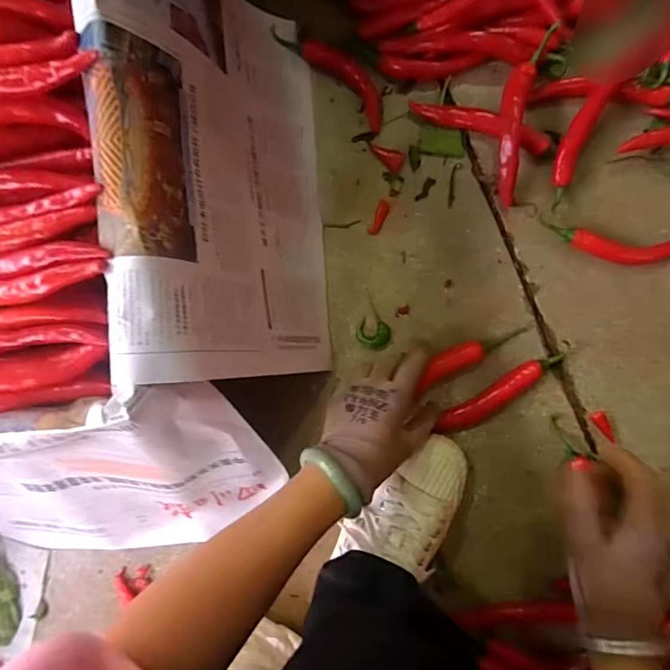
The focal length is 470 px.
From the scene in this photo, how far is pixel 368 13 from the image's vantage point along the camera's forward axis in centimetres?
47.9

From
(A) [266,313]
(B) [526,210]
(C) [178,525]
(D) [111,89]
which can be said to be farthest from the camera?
(C) [178,525]

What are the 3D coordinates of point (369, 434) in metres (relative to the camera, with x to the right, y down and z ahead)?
(0.029, 0.083, 0.389)

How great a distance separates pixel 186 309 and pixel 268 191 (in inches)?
6.76

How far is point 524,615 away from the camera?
1.470ft

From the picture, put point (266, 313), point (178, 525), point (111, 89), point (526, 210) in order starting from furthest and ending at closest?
point (178, 525) > point (526, 210) > point (266, 313) > point (111, 89)

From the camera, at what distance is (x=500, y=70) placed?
1.545 ft

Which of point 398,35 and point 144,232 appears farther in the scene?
point 398,35

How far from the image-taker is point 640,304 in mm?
446

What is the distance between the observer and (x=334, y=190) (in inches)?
19.75

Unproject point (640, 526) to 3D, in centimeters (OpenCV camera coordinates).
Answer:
(21.2, 13.3, 32.4)

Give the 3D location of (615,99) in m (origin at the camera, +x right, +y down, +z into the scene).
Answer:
(0.263, -0.221, 0.434)

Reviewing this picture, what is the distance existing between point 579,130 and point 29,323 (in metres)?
0.500

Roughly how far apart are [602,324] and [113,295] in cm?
43.3

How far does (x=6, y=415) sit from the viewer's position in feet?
1.134

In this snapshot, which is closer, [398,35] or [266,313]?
[266,313]

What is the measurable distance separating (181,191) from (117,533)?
391mm

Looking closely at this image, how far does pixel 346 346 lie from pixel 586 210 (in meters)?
0.273

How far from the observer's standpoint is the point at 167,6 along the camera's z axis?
0.365m

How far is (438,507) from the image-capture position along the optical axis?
436mm

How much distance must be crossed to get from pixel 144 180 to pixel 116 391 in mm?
149

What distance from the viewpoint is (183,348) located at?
334 mm

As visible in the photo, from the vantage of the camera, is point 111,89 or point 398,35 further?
point 398,35
